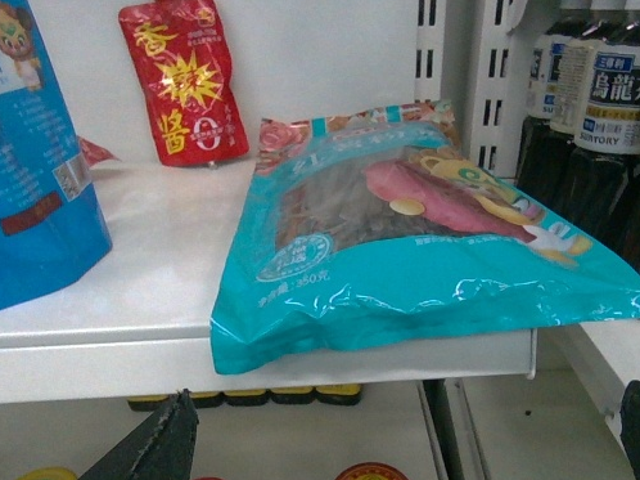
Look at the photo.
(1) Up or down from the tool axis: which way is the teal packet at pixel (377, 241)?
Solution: down
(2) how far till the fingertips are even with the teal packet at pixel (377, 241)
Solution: 0.167 metres
